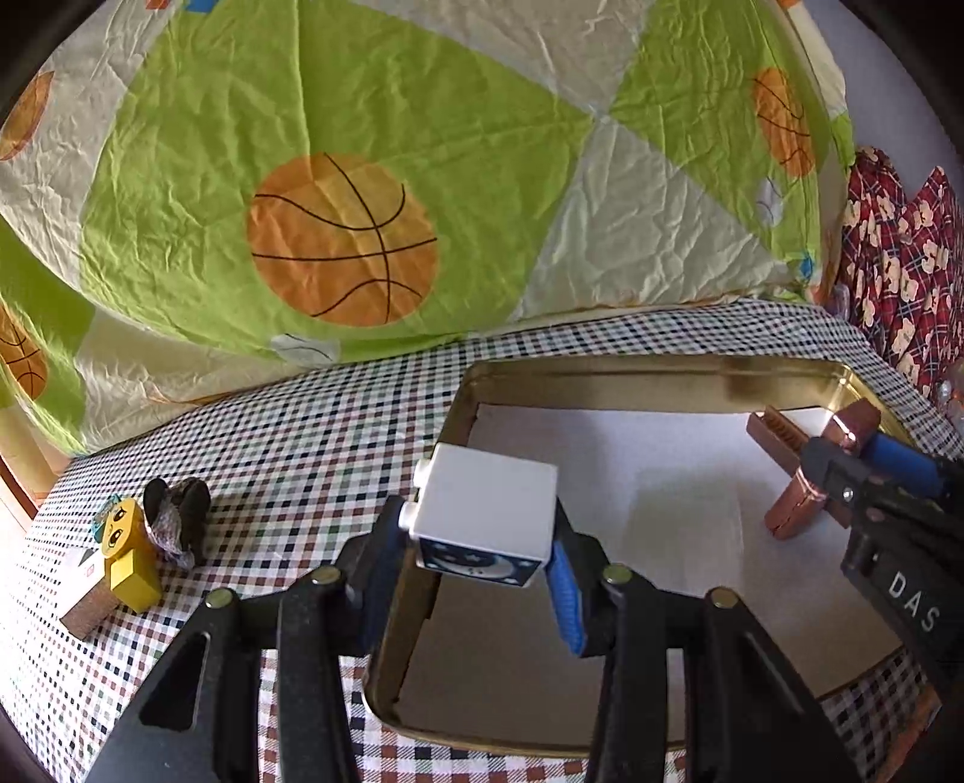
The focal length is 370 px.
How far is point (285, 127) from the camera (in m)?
0.197
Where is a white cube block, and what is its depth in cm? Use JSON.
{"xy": [491, 512], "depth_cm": 9.8}
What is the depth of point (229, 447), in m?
0.283
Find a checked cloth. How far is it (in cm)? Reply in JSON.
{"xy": [302, 446], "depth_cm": 26.9}
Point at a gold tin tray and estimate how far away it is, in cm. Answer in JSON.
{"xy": [603, 368], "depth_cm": 21.3}
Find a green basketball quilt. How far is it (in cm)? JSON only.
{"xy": [344, 181], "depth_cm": 23.6}
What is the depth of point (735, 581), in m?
0.124
